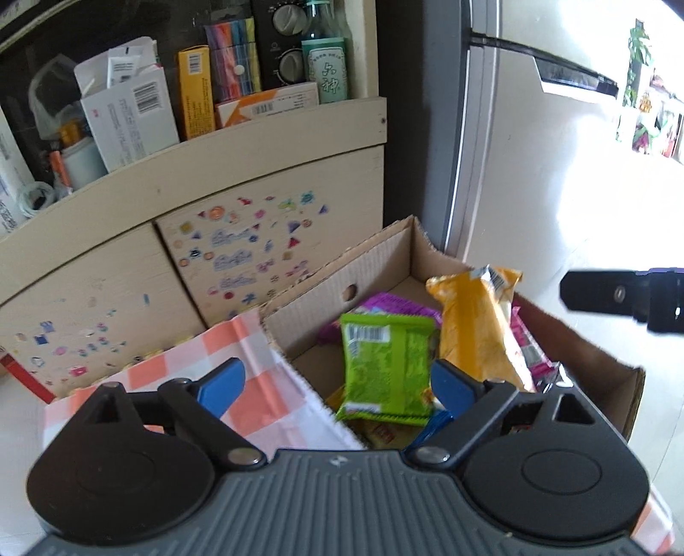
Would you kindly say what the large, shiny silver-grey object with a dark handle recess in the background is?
A refrigerator
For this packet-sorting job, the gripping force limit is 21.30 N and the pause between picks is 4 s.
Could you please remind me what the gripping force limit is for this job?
21.30 N
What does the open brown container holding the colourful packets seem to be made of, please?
Corrugated cardboard
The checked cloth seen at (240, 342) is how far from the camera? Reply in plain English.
341 mm from the camera.
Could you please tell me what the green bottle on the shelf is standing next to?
It is standing next to a black panel with round knobs.
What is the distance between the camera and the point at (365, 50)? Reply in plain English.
Approximately 271 mm.
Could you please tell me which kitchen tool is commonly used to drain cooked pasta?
A colander
